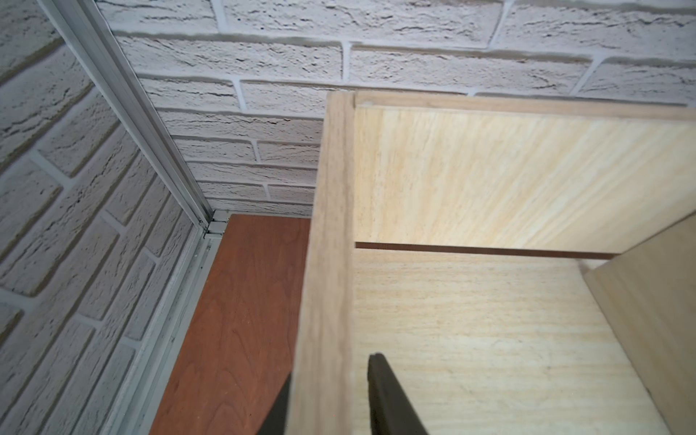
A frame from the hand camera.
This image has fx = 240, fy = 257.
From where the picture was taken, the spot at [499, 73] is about 308 mm away.
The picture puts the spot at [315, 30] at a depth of 283 mm.
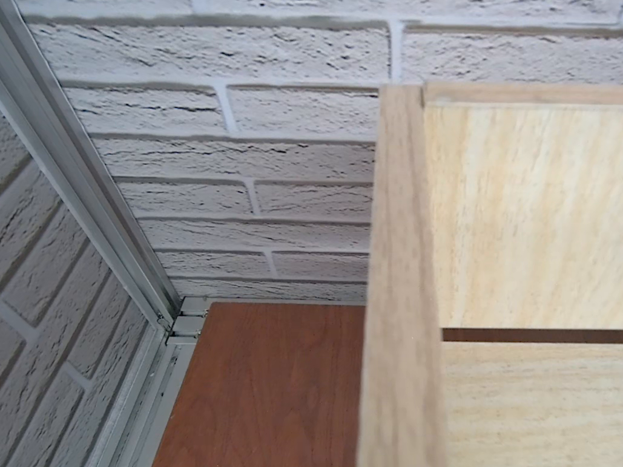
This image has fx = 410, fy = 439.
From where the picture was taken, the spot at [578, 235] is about 114 mm away.
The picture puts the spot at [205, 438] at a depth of 424 mm.
